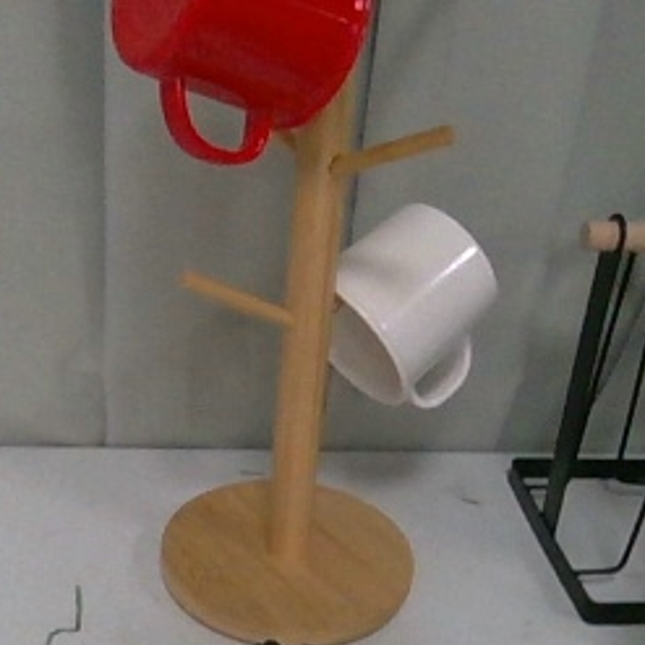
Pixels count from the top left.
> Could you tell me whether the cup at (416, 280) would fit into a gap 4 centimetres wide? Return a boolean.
False
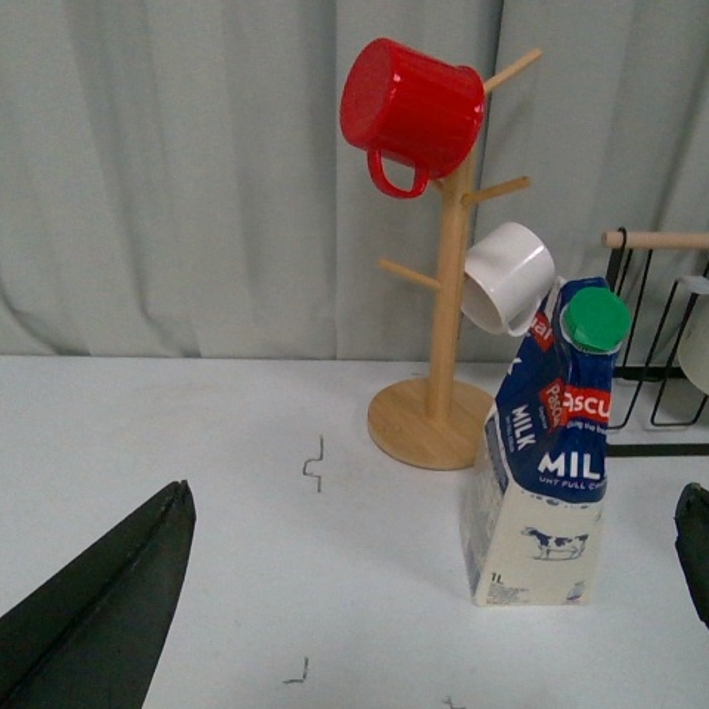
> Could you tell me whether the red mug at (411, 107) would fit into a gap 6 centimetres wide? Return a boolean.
False
